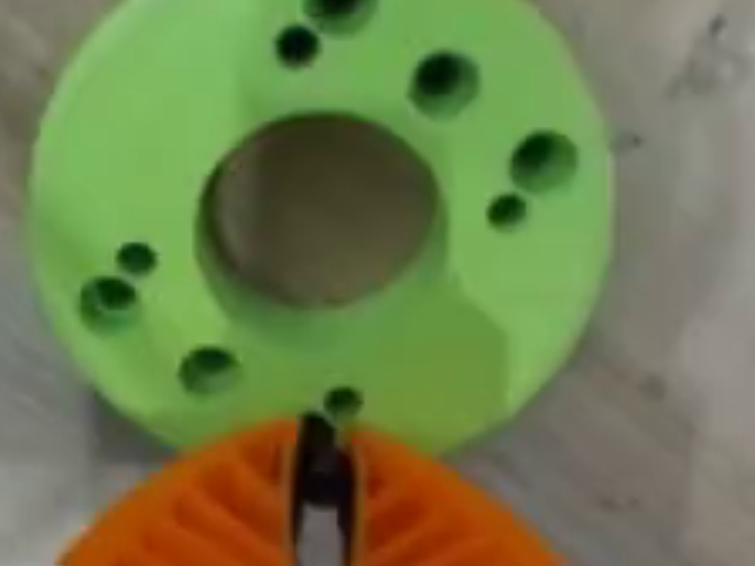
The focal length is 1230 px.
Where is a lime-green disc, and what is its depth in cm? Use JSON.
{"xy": [318, 18], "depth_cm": 17.7}
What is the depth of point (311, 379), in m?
0.197
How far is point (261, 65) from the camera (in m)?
0.178
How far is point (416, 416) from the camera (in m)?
0.197
